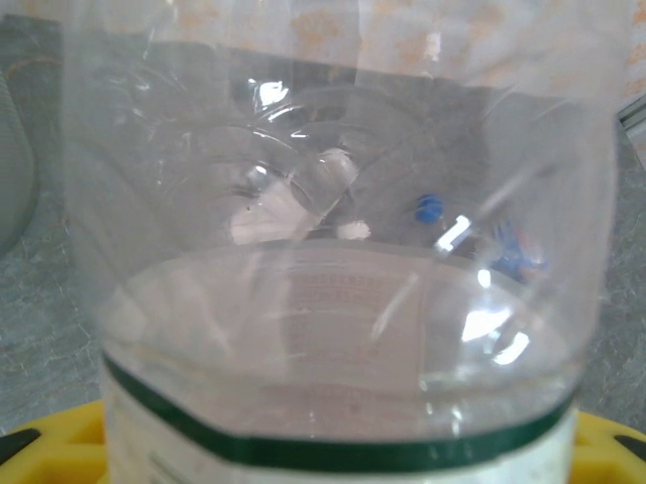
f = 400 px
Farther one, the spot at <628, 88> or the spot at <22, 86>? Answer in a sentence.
Between the spot at <628, 88> and the spot at <22, 86>, the object deeper in the scene is the spot at <628, 88>.
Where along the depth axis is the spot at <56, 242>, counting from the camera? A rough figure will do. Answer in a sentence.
Seen from the camera, the spot at <56, 242> lies at a depth of 316 mm.
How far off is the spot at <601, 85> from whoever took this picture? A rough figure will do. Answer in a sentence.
In this image, the depth of the spot at <601, 85> is roughly 594 mm.
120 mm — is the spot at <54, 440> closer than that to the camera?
Yes
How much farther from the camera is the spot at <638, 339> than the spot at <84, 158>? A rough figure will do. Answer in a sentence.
Taking the spot at <84, 158> as the reference, the spot at <638, 339> is farther away by 148 mm.
